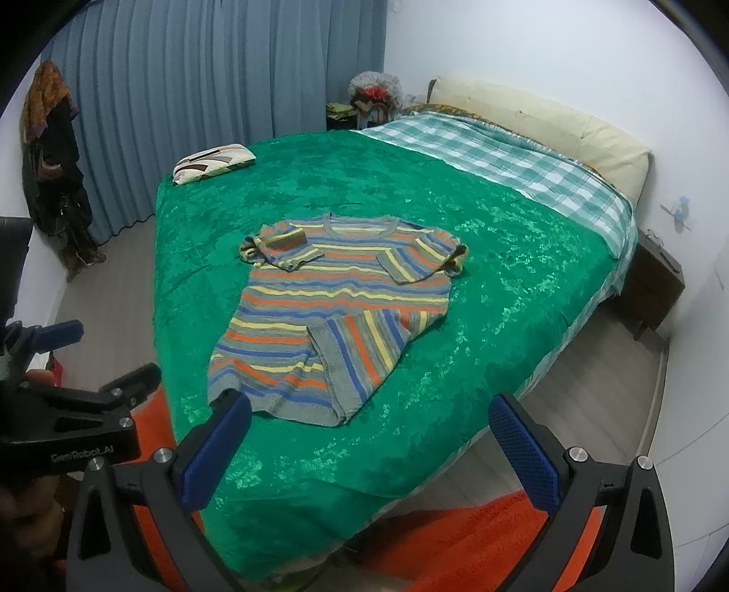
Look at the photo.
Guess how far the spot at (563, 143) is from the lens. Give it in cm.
105.0 centimeters or so.

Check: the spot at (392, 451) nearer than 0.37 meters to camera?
Yes

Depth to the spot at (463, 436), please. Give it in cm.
32.3 centimeters.

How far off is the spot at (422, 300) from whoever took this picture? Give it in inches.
It's 17.8 inches away.

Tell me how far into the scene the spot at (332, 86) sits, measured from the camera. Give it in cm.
Somewhere near 201.1 centimeters.

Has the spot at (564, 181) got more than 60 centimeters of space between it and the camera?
Yes

